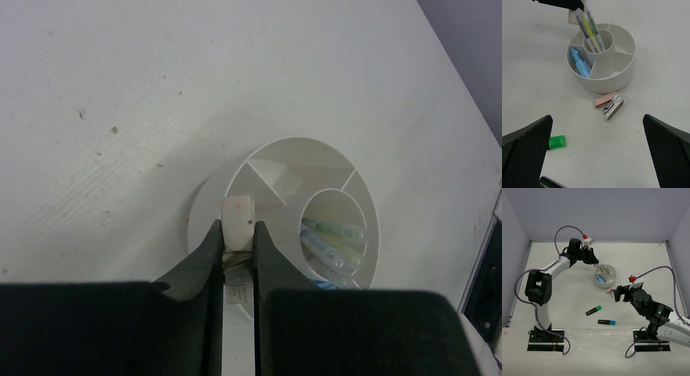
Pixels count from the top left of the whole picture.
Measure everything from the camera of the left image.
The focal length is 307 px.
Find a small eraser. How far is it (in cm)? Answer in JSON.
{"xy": [238, 221], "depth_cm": 12.6}
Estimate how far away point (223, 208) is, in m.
0.129
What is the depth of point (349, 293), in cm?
3.4
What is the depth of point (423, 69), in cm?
49.6
